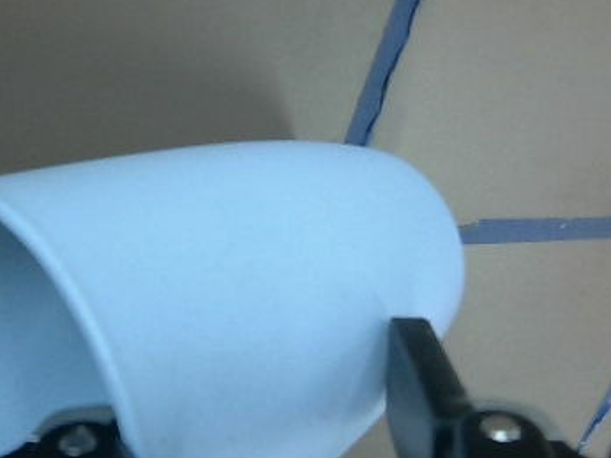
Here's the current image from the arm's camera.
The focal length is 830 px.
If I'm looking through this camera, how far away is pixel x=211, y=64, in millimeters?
186 millimeters
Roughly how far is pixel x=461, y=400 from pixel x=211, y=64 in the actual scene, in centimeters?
9.9 centimeters
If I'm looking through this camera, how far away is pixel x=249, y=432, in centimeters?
11.4 centimeters
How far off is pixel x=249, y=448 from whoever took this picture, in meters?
0.110 meters
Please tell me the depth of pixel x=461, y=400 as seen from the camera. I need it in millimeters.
122 millimeters
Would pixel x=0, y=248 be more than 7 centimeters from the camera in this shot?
yep
